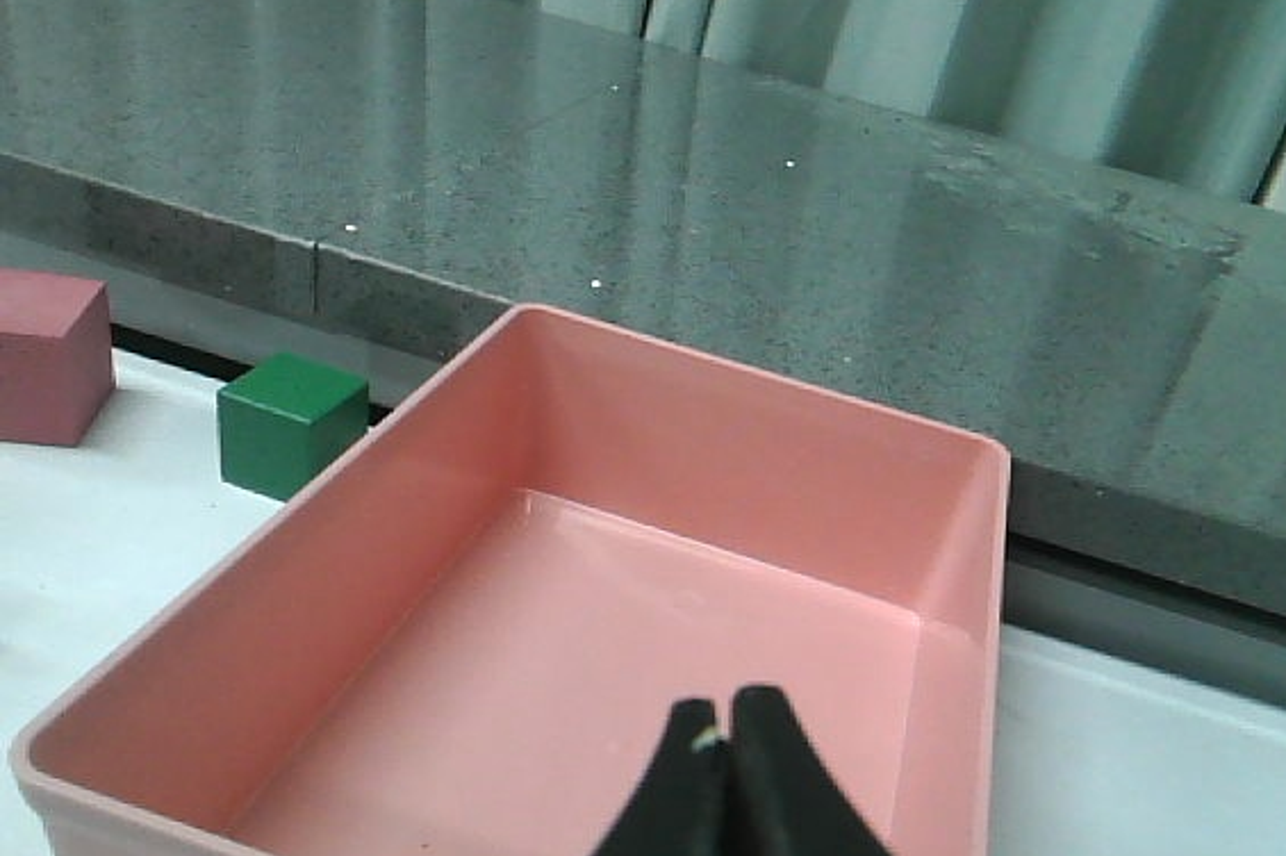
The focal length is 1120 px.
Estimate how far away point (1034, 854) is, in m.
0.443
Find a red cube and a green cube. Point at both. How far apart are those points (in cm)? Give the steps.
Red cube: pixel (58, 379), depth ~ 51.0 cm
Green cube: pixel (290, 413), depth ~ 50.5 cm
Difference in the image plane ~ 10.7 cm
Depth difference = 51.0 - 50.5 = 0.5 cm
Straight-line distance = sqrt(difference in the image plane**2 + depth difference**2) = sqrt(10.7**2 + 0.5**2) = 10.7 cm
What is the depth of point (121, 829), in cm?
26.6
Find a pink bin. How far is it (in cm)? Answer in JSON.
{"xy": [301, 795], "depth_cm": 38.7}
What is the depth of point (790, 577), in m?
0.553
